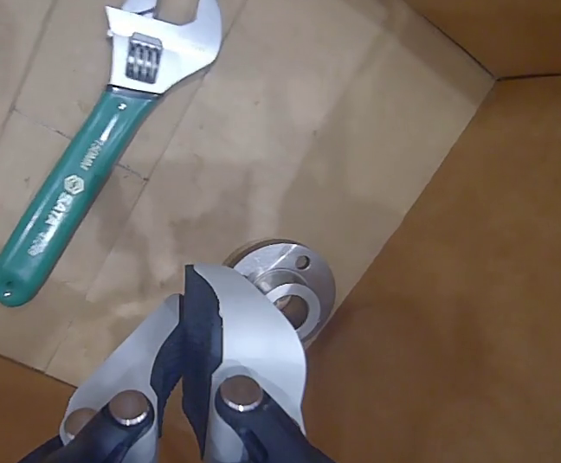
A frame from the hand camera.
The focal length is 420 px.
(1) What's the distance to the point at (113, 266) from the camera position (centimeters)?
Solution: In this image, the depth of the point at (113, 266) is roughly 18.2 cm.
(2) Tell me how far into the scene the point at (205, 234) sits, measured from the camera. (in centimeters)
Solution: The point at (205, 234) appears at a camera distance of 19.0 cm.
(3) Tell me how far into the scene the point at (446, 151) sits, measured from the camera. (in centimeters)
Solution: Seen from the camera, the point at (446, 151) lies at a depth of 21.2 cm.
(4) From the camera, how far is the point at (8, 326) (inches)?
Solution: From the lens, the point at (8, 326) is about 6.9 in away.
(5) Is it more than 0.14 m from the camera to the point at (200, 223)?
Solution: Yes
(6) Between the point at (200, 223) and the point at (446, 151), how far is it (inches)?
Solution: The vector from the point at (446, 151) to the point at (200, 223) has a length of 4.6 in.
